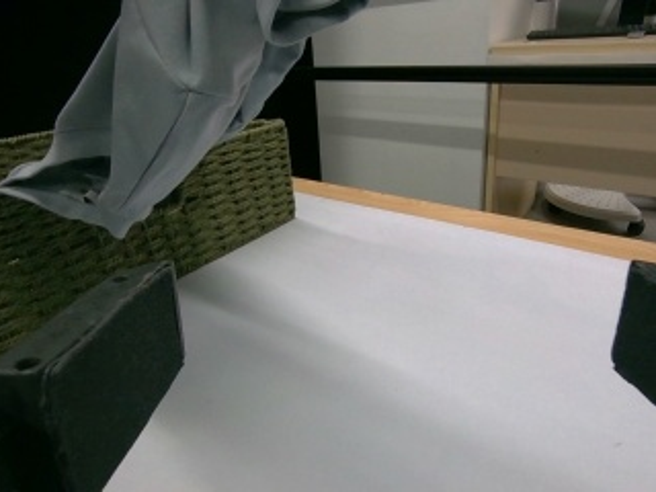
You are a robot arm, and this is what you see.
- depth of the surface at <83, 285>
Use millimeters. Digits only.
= 376
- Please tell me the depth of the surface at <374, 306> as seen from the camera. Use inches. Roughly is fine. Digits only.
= 14
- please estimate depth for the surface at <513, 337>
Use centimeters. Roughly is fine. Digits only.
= 31
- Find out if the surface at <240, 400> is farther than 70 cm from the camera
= no
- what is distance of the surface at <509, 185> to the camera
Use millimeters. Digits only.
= 1659
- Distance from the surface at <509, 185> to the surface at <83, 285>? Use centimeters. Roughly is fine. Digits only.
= 159
